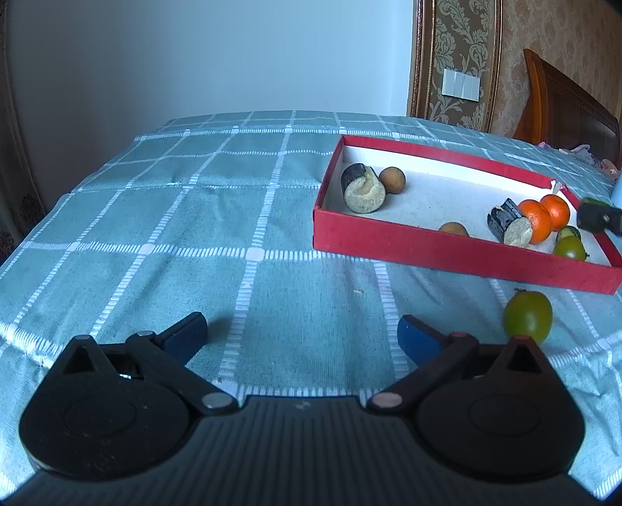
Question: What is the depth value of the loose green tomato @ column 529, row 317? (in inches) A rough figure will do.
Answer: 5 in from the camera.

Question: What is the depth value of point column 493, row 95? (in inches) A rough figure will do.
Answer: 31 in from the camera.

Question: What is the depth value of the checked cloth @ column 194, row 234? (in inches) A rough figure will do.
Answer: 9 in from the camera.

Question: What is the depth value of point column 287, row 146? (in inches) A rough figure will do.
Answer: 15 in from the camera.

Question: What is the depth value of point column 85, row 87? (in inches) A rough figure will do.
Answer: 22 in from the camera.

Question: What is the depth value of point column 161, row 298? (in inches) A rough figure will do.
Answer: 7 in from the camera.

